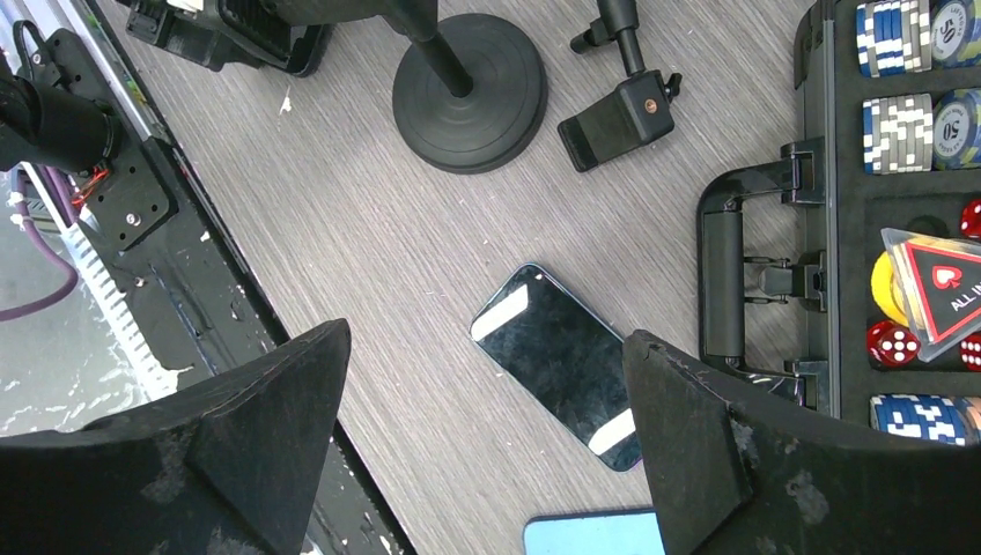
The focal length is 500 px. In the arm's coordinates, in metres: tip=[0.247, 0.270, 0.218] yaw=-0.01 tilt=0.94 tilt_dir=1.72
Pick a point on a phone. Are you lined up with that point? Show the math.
Phone: at (546, 340)
Going straight down, the gripper lands at: (550, 316)
Offset right in the image: about -0.002 m
Offset up in the image: about -0.017 m
Image right, in the arm's axes = (cos(yaw), sin(yaw)) = (cos(-0.01), sin(-0.01)) = (1.000, -0.010)
Image up, in the arm's axes = (-sin(yaw), cos(yaw)) = (0.010, 1.000)
Move = offset right * image right + offset up * image up = -0.002 * (1.000, -0.010) + (-0.017) * (0.010, 1.000) = (-0.002, -0.017) m
New position = tip + move = (0.247, 0.270) + (-0.002, -0.017) = (0.245, 0.253) m
Length of the move = sqrt((-0.002)^2 + (-0.017)^2) = 0.017 m
Lined up (within 0.02 m)? 0.017 < 0.02, so yes
